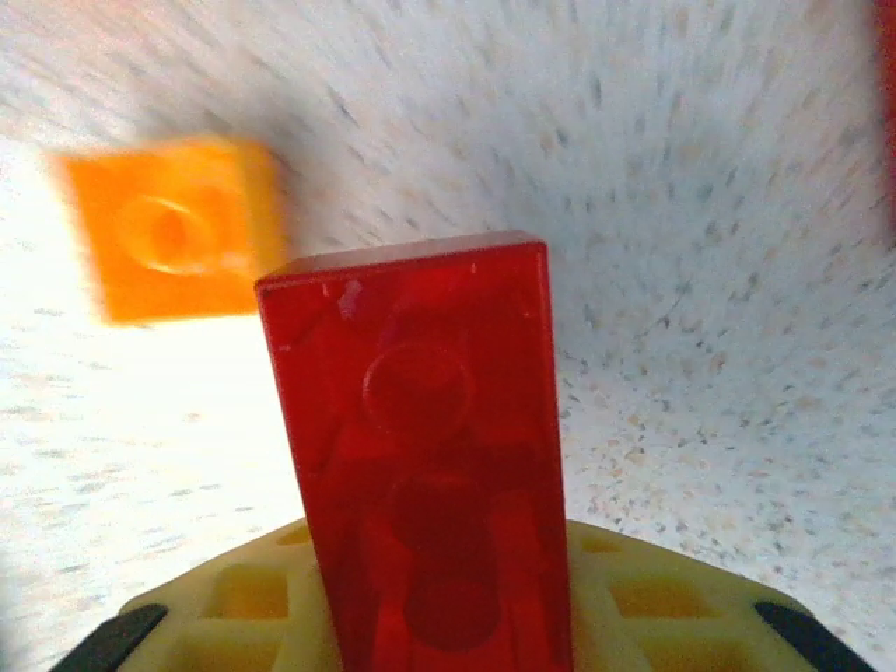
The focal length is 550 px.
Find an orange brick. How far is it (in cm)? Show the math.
Location: (178, 217)
Edges: (164, 145), (189, 316)
Size in the image = √((189 - 164)² + (316 - 145)²) = 173 px
Real size ≈ 3.0 cm
Depth = focal length × real size / size in the image = 550 × 3.0 / 173 = 9.5 cm
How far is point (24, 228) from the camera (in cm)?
11.9
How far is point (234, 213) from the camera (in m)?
0.10
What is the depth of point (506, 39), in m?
0.11
